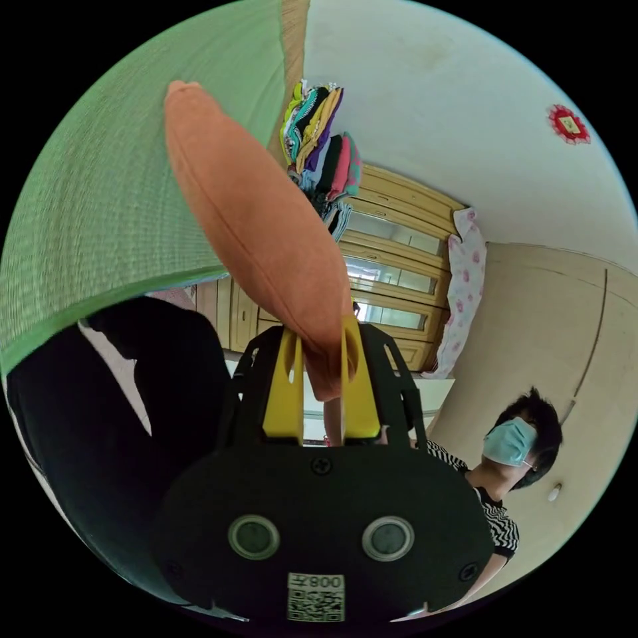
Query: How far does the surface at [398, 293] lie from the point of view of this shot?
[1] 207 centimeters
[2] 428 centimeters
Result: 1
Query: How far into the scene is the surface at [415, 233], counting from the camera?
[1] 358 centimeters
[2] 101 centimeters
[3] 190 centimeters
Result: 3
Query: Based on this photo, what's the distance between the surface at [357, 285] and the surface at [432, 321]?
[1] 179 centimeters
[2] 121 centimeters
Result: 2
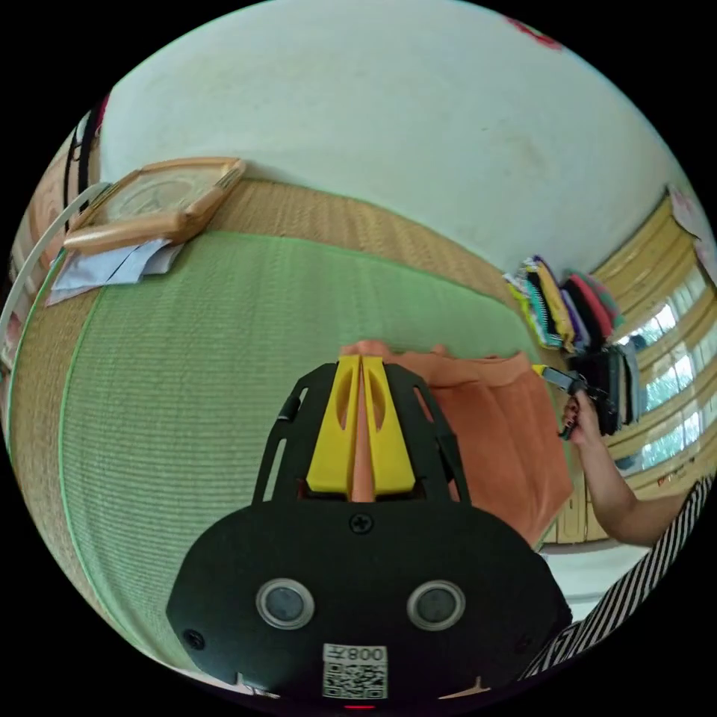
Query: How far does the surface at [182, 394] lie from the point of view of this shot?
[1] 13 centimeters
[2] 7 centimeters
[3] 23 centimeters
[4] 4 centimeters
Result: 3
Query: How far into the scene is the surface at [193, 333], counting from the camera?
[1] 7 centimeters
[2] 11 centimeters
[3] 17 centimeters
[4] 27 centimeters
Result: 4
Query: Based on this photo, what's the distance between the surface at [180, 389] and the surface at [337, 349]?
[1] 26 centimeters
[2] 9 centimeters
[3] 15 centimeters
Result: 1
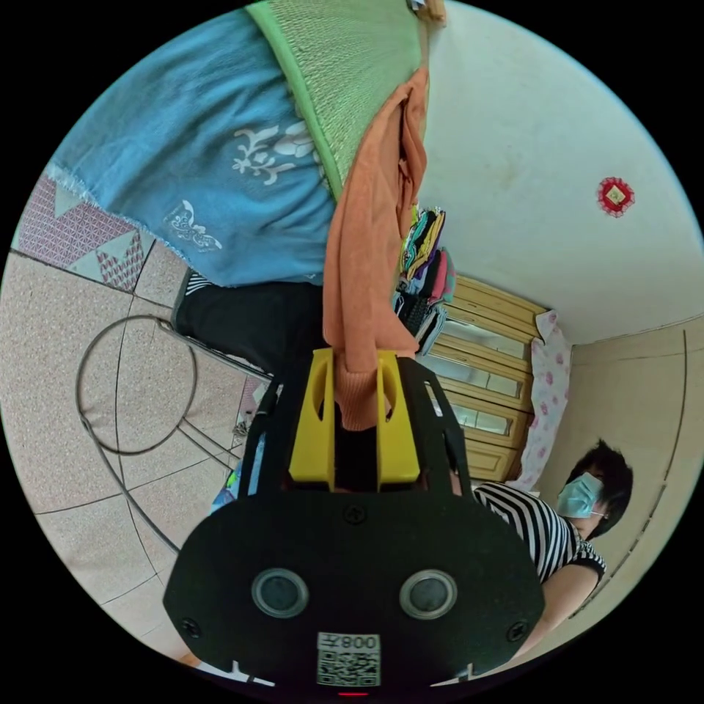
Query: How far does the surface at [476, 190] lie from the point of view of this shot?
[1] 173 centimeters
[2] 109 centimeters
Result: 2
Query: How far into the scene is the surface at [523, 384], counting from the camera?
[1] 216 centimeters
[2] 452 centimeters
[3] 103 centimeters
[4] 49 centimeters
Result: 1
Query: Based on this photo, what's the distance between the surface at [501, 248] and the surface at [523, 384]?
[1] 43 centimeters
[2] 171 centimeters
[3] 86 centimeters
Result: 2
